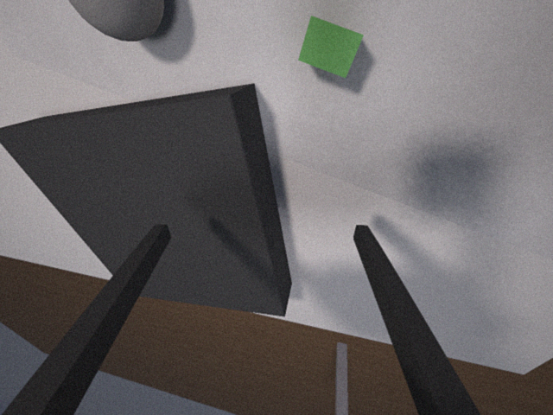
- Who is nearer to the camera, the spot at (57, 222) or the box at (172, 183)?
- The box at (172, 183)
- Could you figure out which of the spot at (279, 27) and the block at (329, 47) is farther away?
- The spot at (279, 27)
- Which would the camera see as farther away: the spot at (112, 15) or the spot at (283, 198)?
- The spot at (283, 198)
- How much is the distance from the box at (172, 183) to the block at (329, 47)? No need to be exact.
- 12 cm
